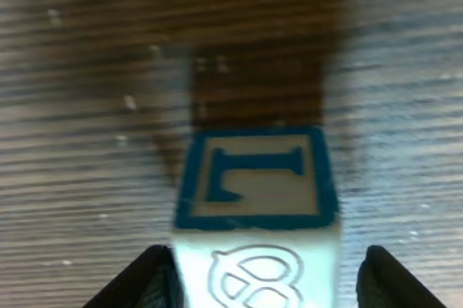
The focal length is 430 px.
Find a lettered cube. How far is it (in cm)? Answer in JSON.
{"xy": [257, 218], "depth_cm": 7.6}
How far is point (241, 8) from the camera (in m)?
0.08
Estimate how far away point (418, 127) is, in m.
0.10
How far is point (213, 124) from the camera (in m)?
0.10
